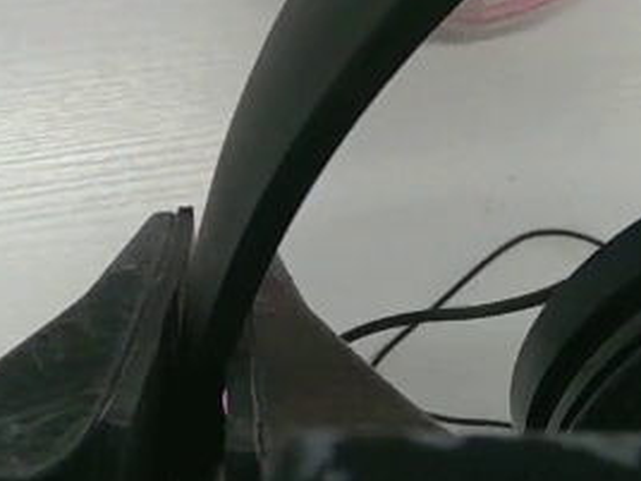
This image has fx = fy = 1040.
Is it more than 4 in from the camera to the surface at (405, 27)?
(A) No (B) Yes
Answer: A
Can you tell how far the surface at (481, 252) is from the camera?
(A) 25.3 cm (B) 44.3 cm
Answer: B
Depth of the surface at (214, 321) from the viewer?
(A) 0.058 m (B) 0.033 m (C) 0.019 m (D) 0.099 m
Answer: D
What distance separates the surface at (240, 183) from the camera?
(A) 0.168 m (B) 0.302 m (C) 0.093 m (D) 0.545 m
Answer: C
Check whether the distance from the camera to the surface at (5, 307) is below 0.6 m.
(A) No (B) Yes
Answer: B
